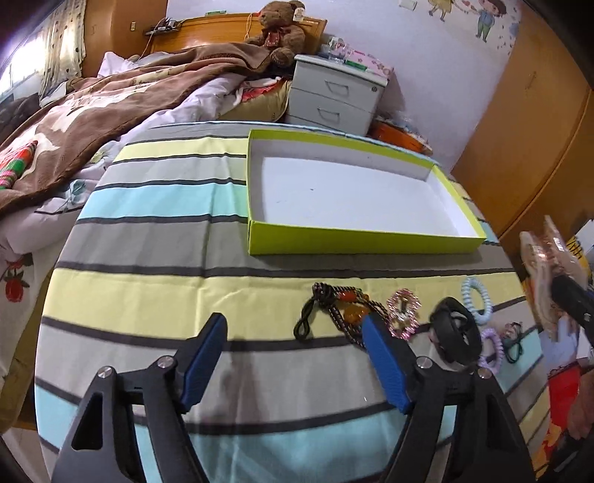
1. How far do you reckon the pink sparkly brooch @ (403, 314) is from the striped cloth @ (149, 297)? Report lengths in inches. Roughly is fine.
I get 7 inches.
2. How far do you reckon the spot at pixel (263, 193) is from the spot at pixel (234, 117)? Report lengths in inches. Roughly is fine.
I get 25 inches.
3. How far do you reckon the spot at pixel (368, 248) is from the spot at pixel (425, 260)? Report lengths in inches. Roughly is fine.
I get 3 inches.
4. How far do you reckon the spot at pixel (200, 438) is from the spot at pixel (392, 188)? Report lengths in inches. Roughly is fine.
I get 12 inches.
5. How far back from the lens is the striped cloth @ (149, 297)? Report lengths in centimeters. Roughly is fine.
That's 13 centimeters.
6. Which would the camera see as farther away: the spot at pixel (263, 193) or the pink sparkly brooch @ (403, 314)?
Farther: the spot at pixel (263, 193)
